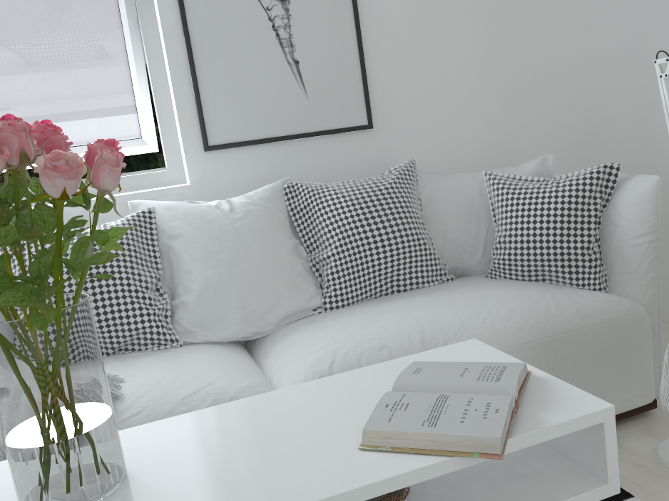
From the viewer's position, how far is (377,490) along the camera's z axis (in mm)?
921

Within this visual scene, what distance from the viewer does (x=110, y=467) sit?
39.0 inches

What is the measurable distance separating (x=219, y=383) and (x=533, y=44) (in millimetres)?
2192

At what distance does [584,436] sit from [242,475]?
23.3 inches

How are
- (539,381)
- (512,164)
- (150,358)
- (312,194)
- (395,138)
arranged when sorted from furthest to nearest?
(512,164) > (395,138) > (312,194) > (150,358) > (539,381)

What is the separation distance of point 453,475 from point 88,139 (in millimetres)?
2330

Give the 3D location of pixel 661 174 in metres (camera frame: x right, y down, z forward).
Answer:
(1.42, -0.33, 2.72)

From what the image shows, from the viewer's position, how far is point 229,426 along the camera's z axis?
118 cm

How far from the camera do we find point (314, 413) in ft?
3.88

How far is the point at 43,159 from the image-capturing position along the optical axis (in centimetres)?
78

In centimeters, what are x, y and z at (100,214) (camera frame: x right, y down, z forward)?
(-89, -14, 242)

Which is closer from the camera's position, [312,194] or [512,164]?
[312,194]

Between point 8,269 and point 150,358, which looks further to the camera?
point 150,358

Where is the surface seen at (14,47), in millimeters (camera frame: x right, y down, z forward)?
(-1264, -804, 2527)

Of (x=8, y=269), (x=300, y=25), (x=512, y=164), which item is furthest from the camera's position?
(x=512, y=164)

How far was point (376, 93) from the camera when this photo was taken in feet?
8.89

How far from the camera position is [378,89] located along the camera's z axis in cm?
271

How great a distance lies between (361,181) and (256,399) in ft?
3.87

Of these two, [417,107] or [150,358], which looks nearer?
[150,358]

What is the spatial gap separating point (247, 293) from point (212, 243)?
21cm

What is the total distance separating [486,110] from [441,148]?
0.28m

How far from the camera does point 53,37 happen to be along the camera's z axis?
255cm

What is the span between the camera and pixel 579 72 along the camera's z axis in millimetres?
3012
